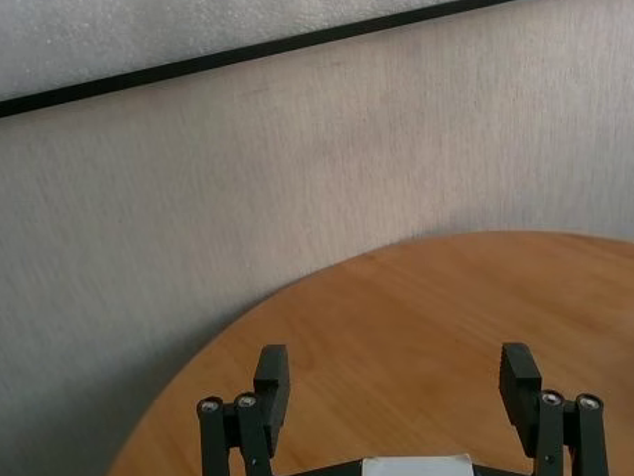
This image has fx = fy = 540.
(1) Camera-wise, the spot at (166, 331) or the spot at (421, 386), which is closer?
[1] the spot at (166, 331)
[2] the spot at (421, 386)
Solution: 2
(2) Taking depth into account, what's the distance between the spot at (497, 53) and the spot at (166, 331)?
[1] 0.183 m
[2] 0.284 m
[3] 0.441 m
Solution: 3
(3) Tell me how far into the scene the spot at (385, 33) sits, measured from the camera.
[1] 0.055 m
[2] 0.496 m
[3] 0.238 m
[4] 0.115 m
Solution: 2
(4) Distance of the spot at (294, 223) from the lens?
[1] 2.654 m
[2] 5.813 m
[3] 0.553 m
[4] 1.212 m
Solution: 3
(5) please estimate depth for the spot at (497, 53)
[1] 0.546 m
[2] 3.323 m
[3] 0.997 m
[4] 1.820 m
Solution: 1
